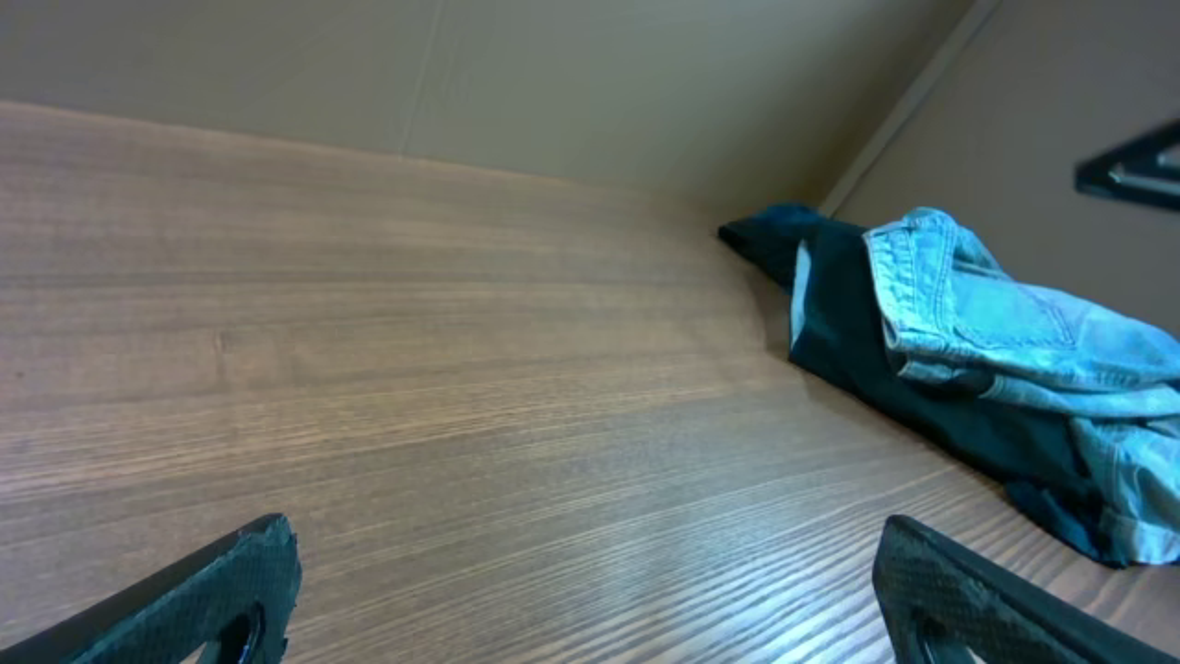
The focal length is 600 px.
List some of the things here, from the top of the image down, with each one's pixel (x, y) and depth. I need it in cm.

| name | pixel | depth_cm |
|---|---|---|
| light blue denim garment | [952, 316] | 57.4 |
| dark navy garment | [1033, 454] | 52.3 |

